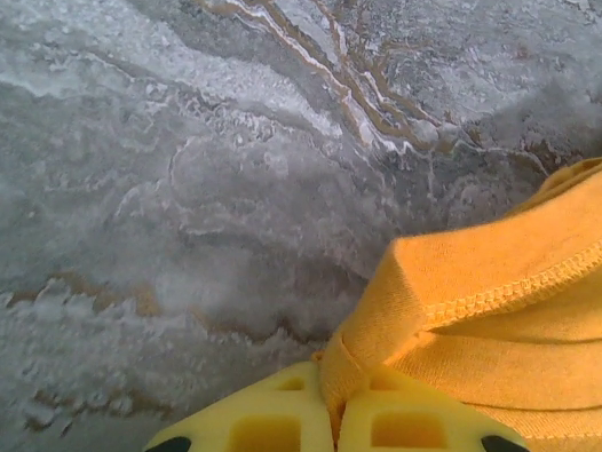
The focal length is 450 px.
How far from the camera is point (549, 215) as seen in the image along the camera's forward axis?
10.2 centimetres

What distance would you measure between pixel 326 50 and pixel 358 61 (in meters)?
0.011

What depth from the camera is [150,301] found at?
0.301 ft

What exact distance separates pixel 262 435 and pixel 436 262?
0.145 ft

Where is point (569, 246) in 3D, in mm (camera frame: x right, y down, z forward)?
(65, 5, 104)

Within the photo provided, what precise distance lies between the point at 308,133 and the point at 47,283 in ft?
0.217

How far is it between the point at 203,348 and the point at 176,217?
0.028 metres

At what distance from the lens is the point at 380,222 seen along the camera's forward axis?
123 millimetres

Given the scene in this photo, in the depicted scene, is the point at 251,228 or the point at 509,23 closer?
the point at 251,228

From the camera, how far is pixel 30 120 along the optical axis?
0.278 ft

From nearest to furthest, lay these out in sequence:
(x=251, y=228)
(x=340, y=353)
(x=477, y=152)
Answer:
1. (x=340, y=353)
2. (x=251, y=228)
3. (x=477, y=152)

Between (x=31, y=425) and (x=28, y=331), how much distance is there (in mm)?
16

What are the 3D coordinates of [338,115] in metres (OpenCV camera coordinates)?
(0.010, -0.030, 0.119)

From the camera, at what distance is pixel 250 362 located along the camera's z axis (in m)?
0.101

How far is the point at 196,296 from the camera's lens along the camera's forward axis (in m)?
0.096

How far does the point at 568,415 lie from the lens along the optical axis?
10.1 centimetres

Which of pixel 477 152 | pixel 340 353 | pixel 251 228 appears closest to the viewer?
pixel 340 353

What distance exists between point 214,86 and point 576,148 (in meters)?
0.151

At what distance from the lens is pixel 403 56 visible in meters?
0.133

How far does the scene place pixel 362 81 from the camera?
12.4 centimetres

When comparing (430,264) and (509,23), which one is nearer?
(430,264)

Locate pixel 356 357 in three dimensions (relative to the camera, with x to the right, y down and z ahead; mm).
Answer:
(10, 22, 76)

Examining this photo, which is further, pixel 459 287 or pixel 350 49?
pixel 350 49
